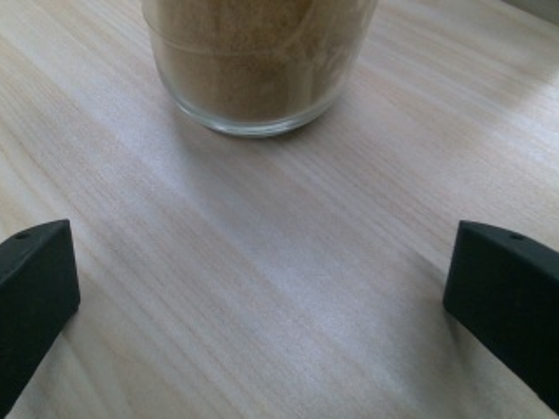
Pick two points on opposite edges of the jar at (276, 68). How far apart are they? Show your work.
Actual span: about 3.9 cm
Endpoints: (158, 68), (350, 68)
Span in pixels = 350 - 158 = 192 px
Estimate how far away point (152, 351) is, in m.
0.069
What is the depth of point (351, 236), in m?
0.080
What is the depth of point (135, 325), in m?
0.071
